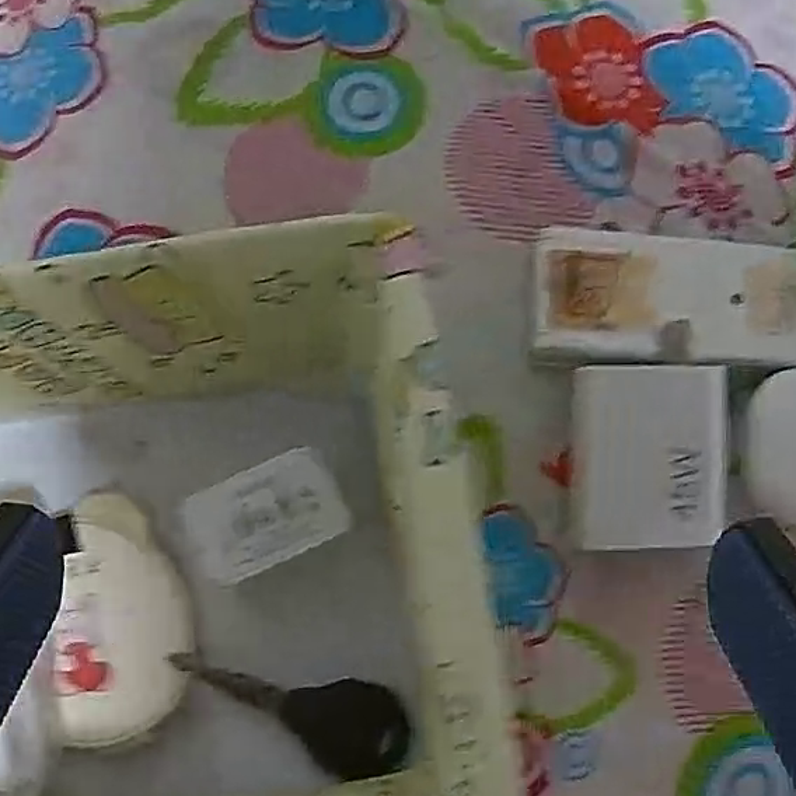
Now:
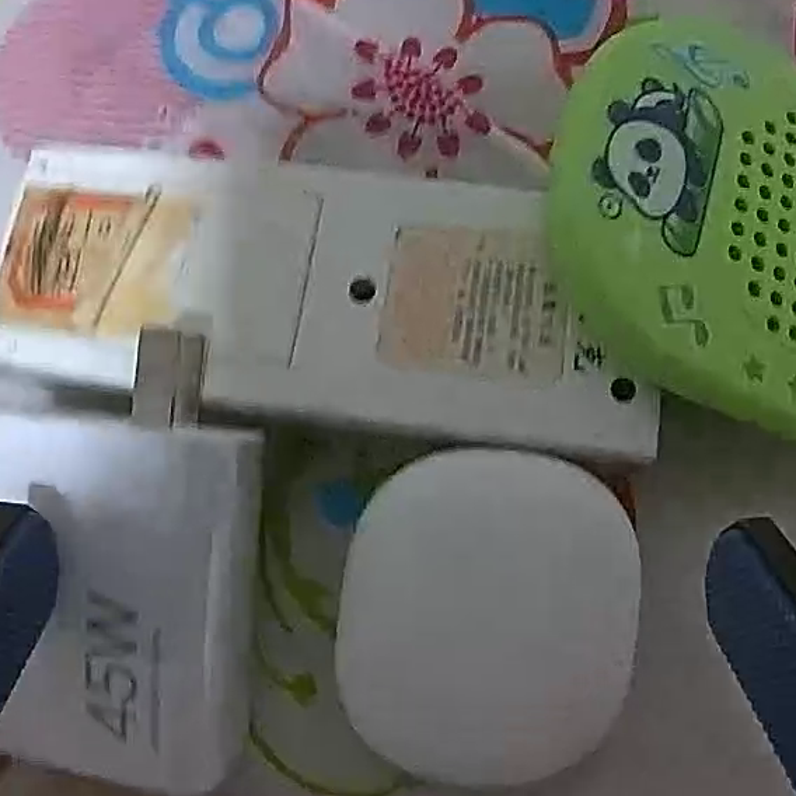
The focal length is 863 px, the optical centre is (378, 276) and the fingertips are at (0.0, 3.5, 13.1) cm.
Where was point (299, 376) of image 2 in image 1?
[718, 340]
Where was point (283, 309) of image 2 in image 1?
[704, 310]
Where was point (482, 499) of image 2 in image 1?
out of view
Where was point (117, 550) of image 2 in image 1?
[682, 424]
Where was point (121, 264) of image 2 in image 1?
[621, 292]
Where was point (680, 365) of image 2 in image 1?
out of view
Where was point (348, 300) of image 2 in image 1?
[731, 304]
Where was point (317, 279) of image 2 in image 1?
[716, 295]
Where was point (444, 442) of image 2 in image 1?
[783, 366]
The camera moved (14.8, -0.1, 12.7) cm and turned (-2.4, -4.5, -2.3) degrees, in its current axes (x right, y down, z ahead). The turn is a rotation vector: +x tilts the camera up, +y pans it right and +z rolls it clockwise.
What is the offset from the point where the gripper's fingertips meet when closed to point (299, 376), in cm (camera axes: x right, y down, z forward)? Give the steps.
Match in image 1: (718, 340)
Lens distortion: too large to triangulate
Depth ≈ 13.8 cm
Right of the camera = (x - centre x) * depth / focal length = (299 - 378) * 13.8 / 863 = -1.3 cm
Down from the camera = (y - centre y) * depth / focal length = (376 - 276) * 13.8 / 863 = 1.6 cm
From the fingertips = (right, down, depth) - fingertips = (-1.3, 1.6, 13.8) - (0.0, 3.5, 13.1) = (-1.3, -1.9, 0.7) cm
Would the fingertips close on that exact spot? maybe
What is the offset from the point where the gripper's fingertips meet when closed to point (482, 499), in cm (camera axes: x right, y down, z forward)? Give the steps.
Match in image 1: out of view, so can't triangulate
Depth ≈ 13.0 cm
Right of the camera = (x - centre x) * depth / focal length = (482 - 378) * 13.0 / 863 = 1.6 cm
Down from the camera = (y - centre y) * depth / focal length = (499 - 276) * 13.0 / 863 = 3.4 cm
From the fingertips = (right, down, depth) - fingertips = (1.6, 3.4, 13.0) - (0.0, 3.5, 13.1) = (1.6, -0.1, -0.1) cm
Would the fingertips close on that exact spot? yes
